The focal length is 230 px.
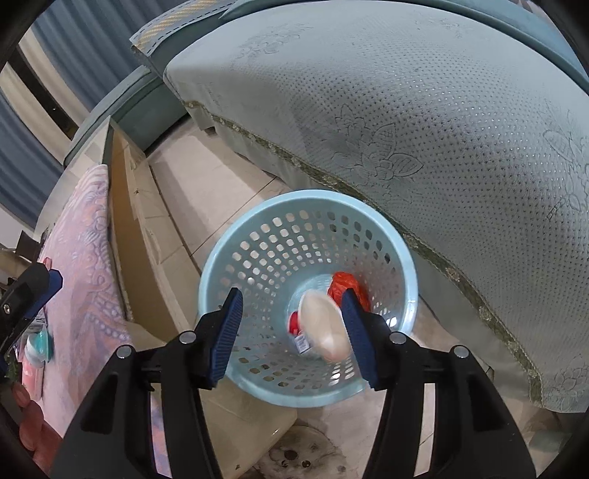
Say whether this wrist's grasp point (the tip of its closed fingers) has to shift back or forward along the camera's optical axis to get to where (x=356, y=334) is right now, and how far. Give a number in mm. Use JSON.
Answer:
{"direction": "back", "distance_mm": 38}

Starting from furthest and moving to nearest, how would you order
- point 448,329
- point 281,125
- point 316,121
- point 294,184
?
point 294,184, point 448,329, point 281,125, point 316,121

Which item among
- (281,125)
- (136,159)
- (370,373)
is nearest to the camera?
(370,373)

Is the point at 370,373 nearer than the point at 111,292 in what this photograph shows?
Yes

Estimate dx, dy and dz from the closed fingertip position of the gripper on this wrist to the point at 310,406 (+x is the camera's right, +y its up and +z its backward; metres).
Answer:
(0.016, -0.137, -0.061)

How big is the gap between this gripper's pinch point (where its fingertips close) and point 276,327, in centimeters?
30.2

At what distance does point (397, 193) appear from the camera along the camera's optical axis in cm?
25.0

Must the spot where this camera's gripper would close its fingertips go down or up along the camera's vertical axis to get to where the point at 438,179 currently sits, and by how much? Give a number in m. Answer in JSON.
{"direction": "up", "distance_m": 0.092}

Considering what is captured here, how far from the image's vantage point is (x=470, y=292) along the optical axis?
9.41 inches

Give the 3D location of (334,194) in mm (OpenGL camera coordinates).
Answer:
(53, 59, -293)

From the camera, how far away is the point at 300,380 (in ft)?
0.826

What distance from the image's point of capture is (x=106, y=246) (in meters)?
0.199

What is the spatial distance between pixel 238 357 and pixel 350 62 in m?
0.364

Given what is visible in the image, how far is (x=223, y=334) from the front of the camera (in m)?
0.082

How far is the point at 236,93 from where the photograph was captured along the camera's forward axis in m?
0.353

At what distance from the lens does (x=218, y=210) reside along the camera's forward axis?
0.698 metres

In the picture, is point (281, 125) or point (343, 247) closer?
point (281, 125)

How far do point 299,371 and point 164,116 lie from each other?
4.325 ft

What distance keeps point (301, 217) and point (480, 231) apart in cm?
24.3

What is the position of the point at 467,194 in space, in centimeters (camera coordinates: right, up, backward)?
(15.2, 3.9, -15.4)

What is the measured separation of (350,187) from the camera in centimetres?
34.1

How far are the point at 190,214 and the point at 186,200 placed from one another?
0.084m

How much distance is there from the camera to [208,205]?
2.370 feet

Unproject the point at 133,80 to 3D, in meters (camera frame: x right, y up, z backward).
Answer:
(-0.859, 0.851, -0.753)

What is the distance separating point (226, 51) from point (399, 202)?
1.361ft

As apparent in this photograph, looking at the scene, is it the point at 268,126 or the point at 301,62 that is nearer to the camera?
the point at 301,62

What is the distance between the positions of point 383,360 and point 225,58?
47.2 cm
